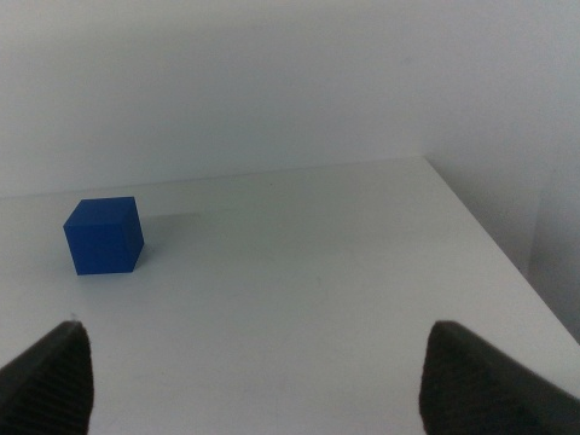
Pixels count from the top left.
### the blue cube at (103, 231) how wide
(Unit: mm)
70 mm

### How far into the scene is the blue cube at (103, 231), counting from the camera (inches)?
18.3 in

